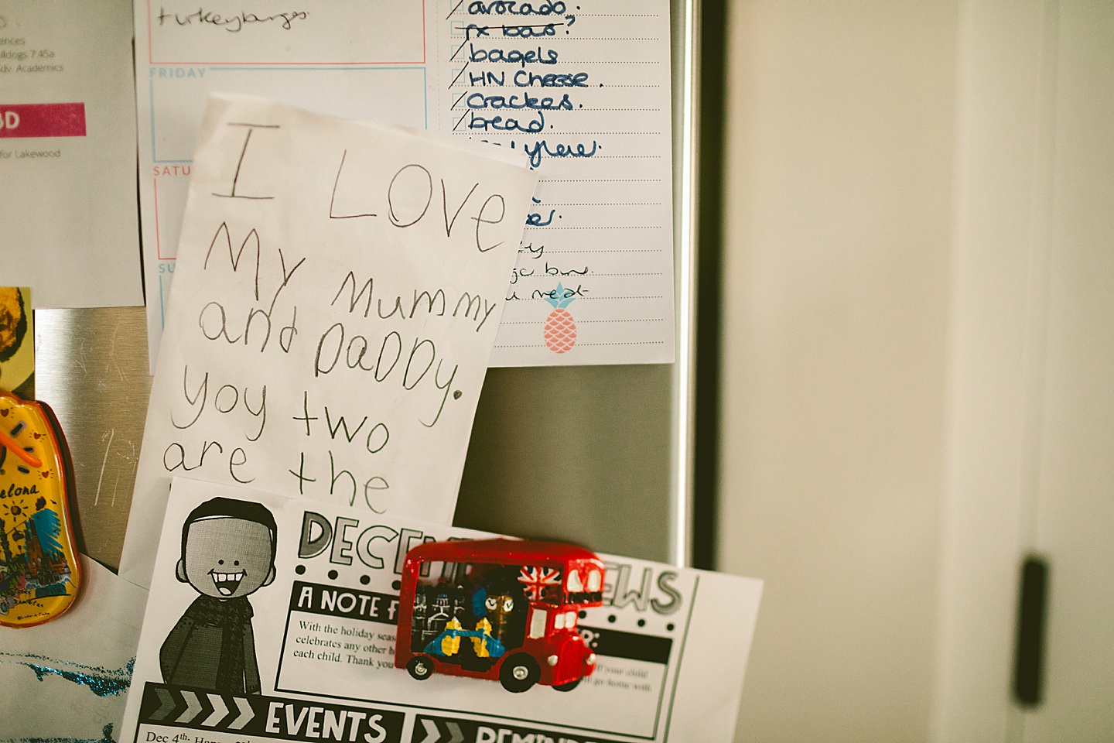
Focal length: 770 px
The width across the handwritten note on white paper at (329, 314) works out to 11.7 cm.
